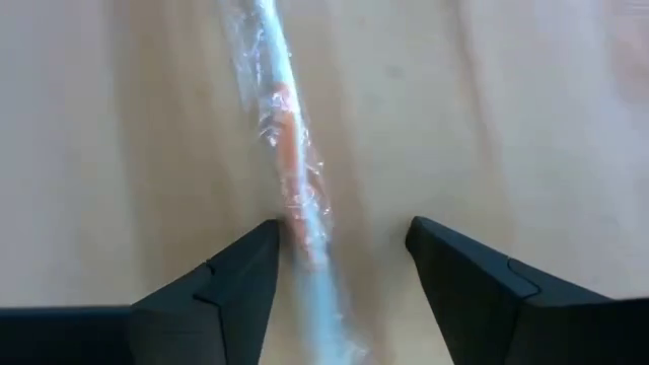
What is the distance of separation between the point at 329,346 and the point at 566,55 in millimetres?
110

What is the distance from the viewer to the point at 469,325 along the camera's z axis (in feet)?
0.237

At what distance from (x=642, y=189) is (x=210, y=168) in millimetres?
125

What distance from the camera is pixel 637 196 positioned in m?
0.095

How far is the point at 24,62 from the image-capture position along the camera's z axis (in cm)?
9.2

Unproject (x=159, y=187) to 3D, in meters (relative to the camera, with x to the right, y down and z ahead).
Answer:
(-0.046, 0.002, 0.094)

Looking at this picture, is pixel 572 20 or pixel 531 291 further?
pixel 572 20

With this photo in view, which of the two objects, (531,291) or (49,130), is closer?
(531,291)

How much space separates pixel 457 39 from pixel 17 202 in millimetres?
132

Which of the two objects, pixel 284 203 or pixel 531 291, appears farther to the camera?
pixel 284 203

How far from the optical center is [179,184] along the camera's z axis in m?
0.094

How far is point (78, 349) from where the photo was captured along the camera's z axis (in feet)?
0.111

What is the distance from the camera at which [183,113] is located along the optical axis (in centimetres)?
9.4

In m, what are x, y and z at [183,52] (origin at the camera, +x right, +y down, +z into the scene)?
(-0.040, -0.036, 0.094)

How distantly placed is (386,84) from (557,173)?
0.056 meters

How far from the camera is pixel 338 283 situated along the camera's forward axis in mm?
95

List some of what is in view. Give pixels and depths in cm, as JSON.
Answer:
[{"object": "toothbrush", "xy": [284, 132], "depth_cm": 9.4}]

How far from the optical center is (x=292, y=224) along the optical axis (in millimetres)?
95
